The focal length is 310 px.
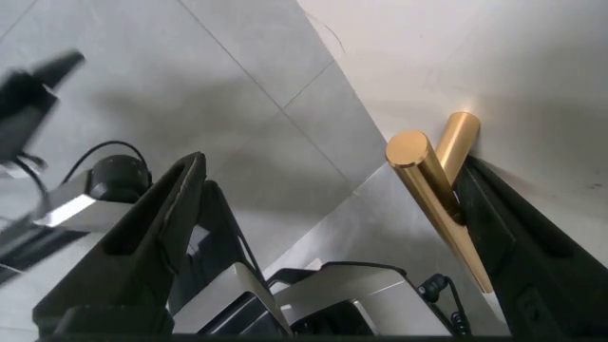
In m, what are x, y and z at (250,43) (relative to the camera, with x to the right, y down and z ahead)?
(-0.092, -0.224, 0.546)

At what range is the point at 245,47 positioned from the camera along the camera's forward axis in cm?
54.7

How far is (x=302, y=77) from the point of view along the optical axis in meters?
0.616

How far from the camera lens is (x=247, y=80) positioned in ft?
1.922

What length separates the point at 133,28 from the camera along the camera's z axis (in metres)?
0.480

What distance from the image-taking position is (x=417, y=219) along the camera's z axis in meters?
0.801

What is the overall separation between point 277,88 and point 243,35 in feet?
0.393

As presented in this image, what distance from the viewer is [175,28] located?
1.628 ft

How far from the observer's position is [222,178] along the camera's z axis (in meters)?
0.721

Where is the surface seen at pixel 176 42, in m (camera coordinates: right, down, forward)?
(-0.208, -0.211, 0.508)

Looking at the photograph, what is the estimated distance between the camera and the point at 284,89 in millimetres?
622

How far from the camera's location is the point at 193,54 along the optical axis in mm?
528

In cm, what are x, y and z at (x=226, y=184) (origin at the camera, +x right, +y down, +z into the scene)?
(-18.0, 3.3, 73.7)
